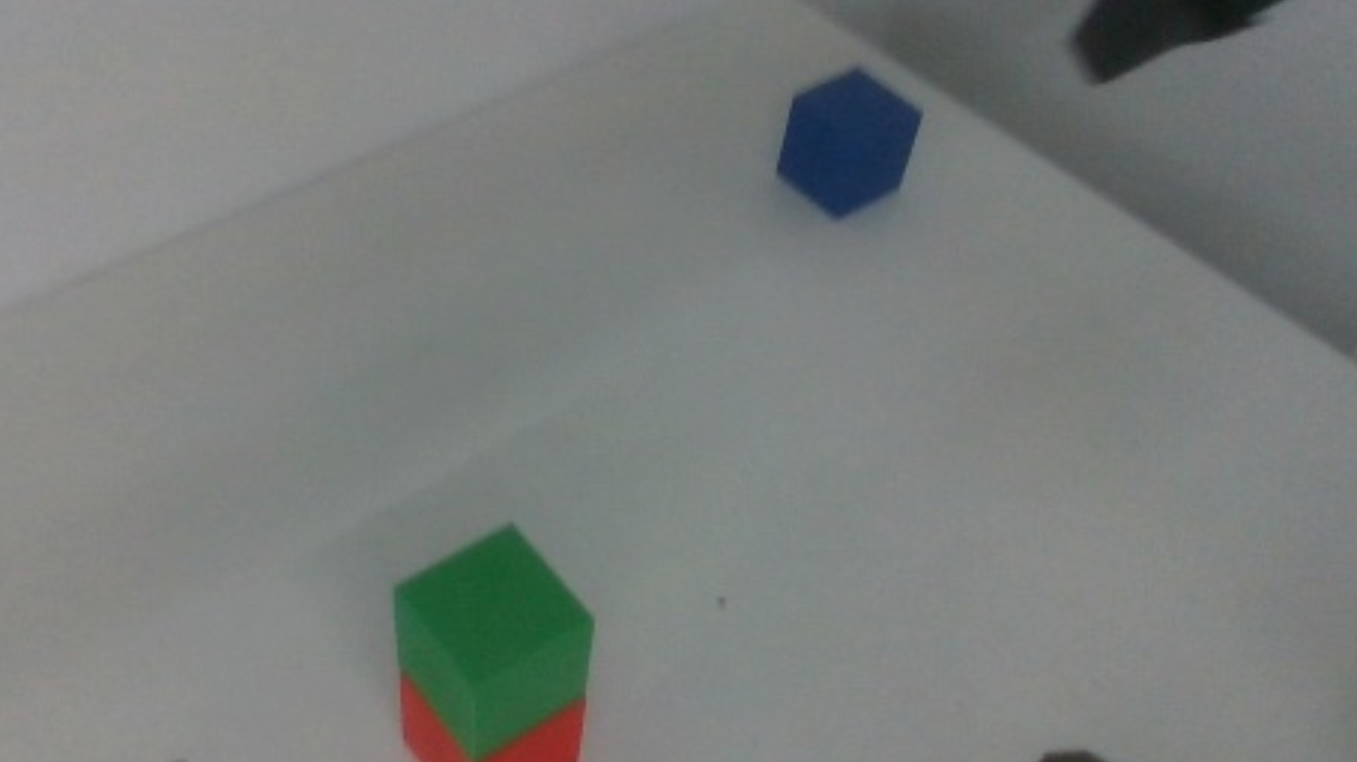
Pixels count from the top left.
The green cube at column 491, row 623 has a width of 6.3 centimeters.
distance from the blue cube at column 850, row 118 to the green cube at column 491, row 623 is roughly 40.6 centimeters
When the green cube at column 491, row 623 and the blue cube at column 850, row 118 are compared by distance to the camera, the closer is the green cube.
